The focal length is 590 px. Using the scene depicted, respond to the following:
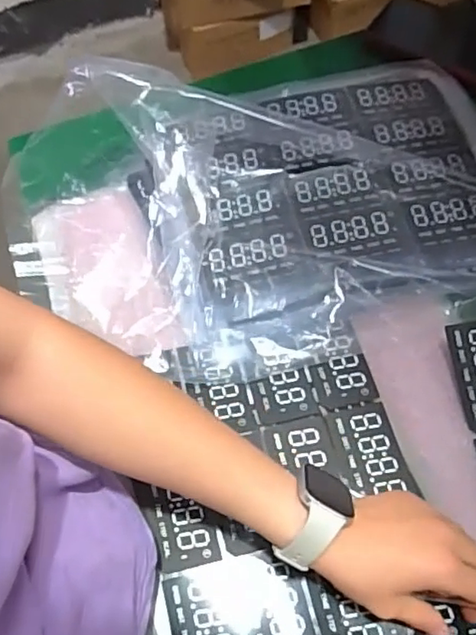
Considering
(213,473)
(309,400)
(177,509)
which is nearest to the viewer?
(213,473)

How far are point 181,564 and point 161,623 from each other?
4.4cm

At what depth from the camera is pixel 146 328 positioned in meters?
0.489

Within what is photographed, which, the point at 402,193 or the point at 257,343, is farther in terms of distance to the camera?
the point at 402,193

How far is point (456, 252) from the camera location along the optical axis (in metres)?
0.540

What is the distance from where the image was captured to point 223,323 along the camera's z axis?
1.684 ft

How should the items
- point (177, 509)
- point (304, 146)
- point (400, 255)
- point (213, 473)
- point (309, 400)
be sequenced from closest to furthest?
point (213, 473)
point (177, 509)
point (309, 400)
point (400, 255)
point (304, 146)

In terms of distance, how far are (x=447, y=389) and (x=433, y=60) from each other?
386 millimetres

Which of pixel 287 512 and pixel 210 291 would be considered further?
pixel 210 291

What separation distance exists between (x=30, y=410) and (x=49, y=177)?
13.53 inches

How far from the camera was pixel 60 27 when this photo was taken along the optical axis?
6.060 feet

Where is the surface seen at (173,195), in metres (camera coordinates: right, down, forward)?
(-0.053, -0.097, 0.499)

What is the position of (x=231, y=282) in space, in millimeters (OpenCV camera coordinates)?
(-6, -28, 528)

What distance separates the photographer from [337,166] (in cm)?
58.4

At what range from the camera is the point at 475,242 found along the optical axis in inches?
21.59

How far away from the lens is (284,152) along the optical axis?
1.964 ft

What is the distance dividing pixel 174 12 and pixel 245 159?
1.316 metres

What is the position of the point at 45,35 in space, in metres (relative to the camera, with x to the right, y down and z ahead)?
(-0.573, -0.820, 1.865)

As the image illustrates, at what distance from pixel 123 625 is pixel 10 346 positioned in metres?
0.183

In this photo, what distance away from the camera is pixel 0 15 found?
178.8cm

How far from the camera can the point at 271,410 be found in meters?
0.484

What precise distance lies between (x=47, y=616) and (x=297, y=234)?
37.9cm

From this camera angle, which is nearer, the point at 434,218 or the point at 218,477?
the point at 218,477
